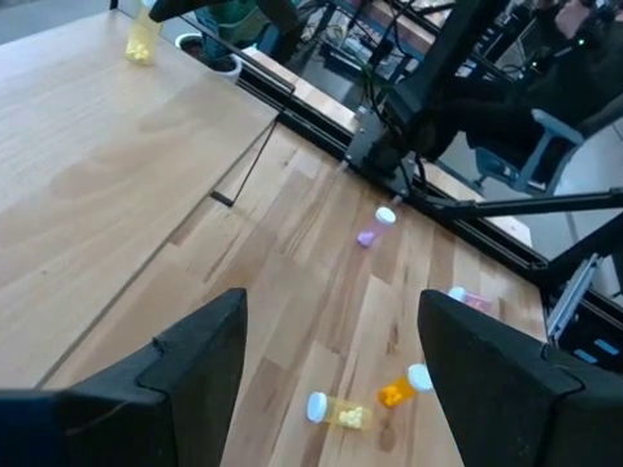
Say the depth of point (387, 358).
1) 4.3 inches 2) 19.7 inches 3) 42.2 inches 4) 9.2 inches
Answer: 2
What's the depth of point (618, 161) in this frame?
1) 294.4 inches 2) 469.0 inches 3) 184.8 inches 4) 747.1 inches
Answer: 3
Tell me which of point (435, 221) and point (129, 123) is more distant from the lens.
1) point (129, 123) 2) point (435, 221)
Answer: 2
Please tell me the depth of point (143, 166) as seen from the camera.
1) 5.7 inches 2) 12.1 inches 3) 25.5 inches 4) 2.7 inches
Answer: 2
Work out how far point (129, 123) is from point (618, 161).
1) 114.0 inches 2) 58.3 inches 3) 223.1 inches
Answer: 3
